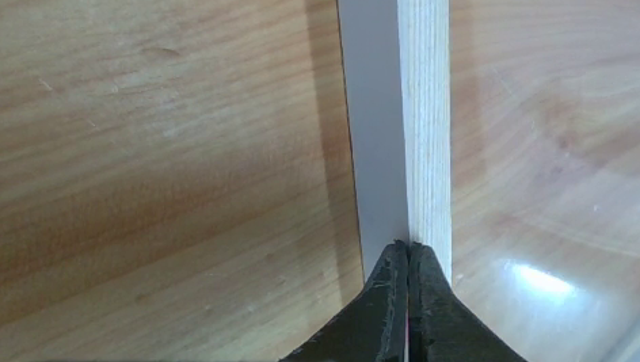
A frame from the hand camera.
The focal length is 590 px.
how far is it the surface at (353, 136) to the surface at (593, 243)
(a) 9.3 cm
(b) 18.1 cm

b

Between the surface at (353, 136) and the surface at (593, 243), which is at greater depth?
(a) the surface at (593, 243)
(b) the surface at (353, 136)

a

Give me the depth of the surface at (503, 279).
(a) 12.4 cm
(b) 22.3 cm

b

